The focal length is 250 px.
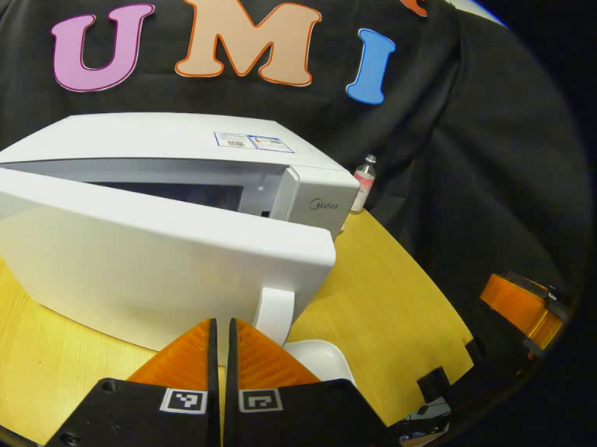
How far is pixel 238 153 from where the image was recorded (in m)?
0.211

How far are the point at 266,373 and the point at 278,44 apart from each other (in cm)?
66.4

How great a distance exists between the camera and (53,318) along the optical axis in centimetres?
18.6

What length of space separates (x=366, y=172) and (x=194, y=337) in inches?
22.85

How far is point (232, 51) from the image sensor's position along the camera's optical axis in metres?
0.428

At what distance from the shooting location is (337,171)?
242mm

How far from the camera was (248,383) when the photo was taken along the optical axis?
0.079 m

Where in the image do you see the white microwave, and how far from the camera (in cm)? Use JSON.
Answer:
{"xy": [193, 145], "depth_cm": 20.3}

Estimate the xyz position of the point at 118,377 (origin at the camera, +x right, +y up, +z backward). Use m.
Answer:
(-0.185, -0.212, -0.175)

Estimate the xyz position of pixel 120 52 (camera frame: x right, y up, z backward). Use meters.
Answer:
(-0.365, 0.467, -0.325)

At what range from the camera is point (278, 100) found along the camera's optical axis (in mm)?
551

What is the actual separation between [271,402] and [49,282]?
237 mm

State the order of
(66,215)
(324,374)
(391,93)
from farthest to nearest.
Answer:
(391,93) → (324,374) → (66,215)

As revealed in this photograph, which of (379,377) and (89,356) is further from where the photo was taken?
(379,377)

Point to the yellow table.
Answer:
(24,353)

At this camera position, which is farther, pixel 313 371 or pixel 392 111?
pixel 392 111

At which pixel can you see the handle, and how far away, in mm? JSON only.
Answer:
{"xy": [275, 315], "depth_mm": 135}

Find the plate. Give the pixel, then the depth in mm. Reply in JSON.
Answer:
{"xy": [321, 358], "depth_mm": 298}

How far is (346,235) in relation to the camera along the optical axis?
57.8 centimetres

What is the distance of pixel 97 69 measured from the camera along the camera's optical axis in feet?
1.083

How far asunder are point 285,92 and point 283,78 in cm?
4.2
